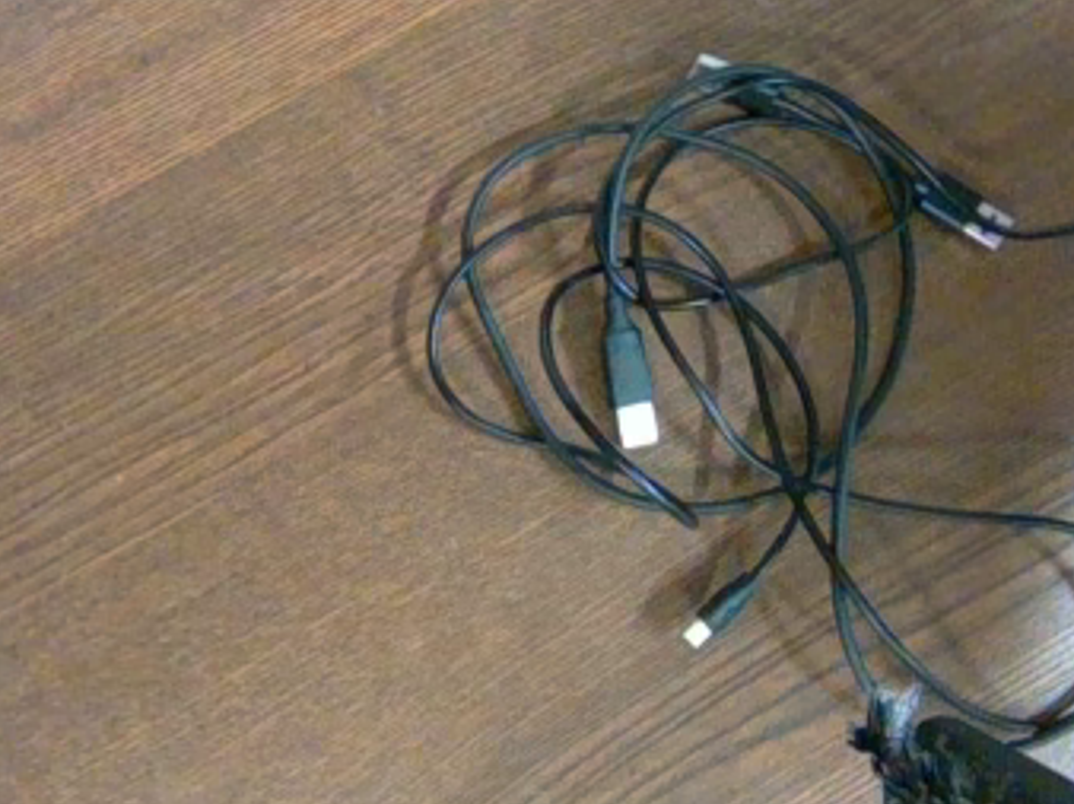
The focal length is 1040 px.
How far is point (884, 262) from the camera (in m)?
0.349
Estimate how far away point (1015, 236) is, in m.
0.349
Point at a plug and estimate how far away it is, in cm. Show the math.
Location: (630, 392)
Edge pixels: (614, 290), (640, 447)
Span in the image = √((640 − 614)² + (447 − 290)²) = 159 px
Real span ≈ 5.3 cm
Depth = focal length × real span ÷ span in the image = 1040 × 5.3 ÷ 159 = 34.7 cm
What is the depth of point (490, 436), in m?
0.343
